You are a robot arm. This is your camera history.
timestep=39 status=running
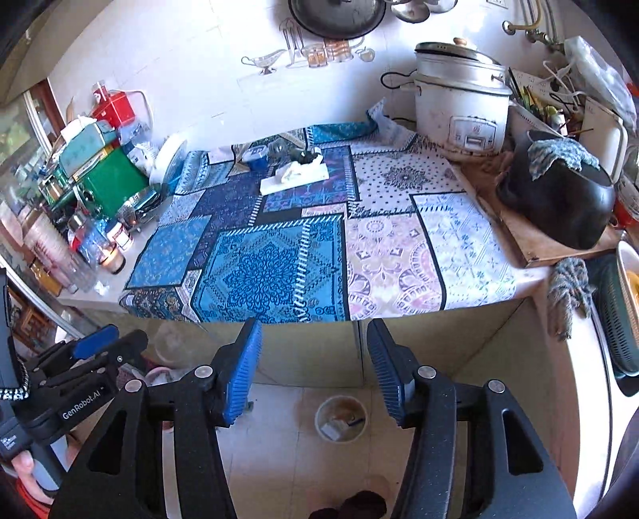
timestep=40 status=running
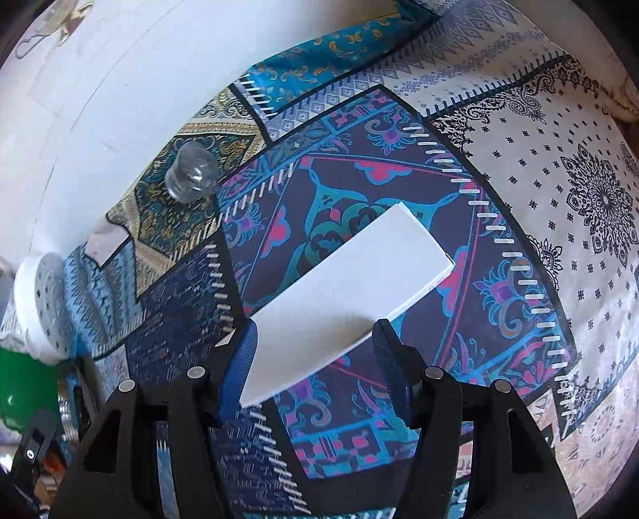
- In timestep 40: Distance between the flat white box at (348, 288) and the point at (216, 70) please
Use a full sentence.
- Taking depth into account, the flat white box at (348, 288) and the point at (216, 70) are 262 mm apart.
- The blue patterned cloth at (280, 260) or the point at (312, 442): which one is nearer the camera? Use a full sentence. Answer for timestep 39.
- From the camera's viewpoint, the closer of the blue patterned cloth at (280, 260) and the point at (312, 442) is the blue patterned cloth at (280, 260).
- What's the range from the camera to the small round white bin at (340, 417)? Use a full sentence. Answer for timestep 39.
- Relative to the camera, the small round white bin at (340, 417) sits at a depth of 755 mm.
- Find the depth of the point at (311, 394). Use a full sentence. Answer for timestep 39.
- Looking through the camera, the point at (311, 394) is about 914 mm away.
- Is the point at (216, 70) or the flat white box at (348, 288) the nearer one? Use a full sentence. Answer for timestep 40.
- Between the point at (216, 70) and the flat white box at (348, 288), the one closer to the camera is the flat white box at (348, 288).
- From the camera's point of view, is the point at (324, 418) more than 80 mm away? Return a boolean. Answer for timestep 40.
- true
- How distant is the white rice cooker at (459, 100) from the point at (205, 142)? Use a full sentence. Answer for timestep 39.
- The real-world distance between the point at (205, 142) and the white rice cooker at (459, 100) is approximately 749 mm.
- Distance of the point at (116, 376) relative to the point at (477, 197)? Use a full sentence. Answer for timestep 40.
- The Euclidean distance from the point at (477, 197) to the point at (116, 376) measures 402 mm.
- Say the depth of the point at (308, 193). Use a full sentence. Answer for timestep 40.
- Along the camera's viewing axis, the point at (308, 193) is 160 mm out.
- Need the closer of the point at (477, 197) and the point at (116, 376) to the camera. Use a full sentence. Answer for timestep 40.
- Of the two, the point at (477, 197) and the point at (116, 376), the one nearest the camera is the point at (477, 197).
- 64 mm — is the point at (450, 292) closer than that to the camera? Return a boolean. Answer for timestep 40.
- false
